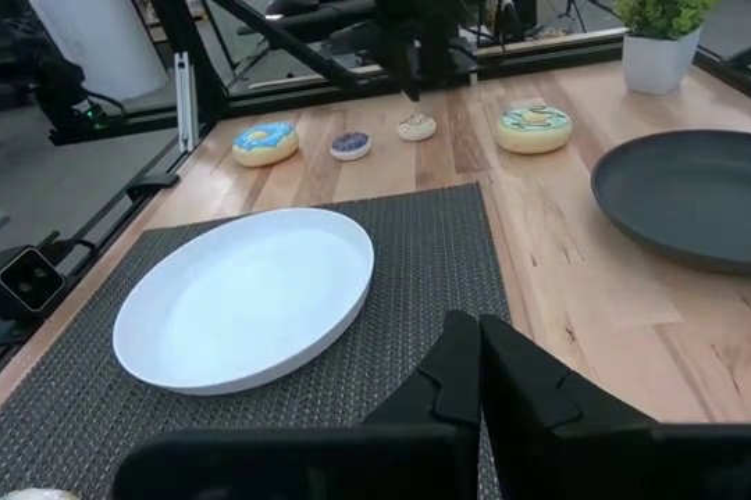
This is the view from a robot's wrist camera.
Q1. Suppose a camera move to centre the black plate located at (740, 202) is too small. Which side of centre will the black plate located at (740, 202) still be on, right or left?
(a) left (b) right
A1. (b)

Q2. Facing the same way as the lens, would the black plate located at (740, 202) be off to your left or right?
(a) left (b) right
A2. (b)

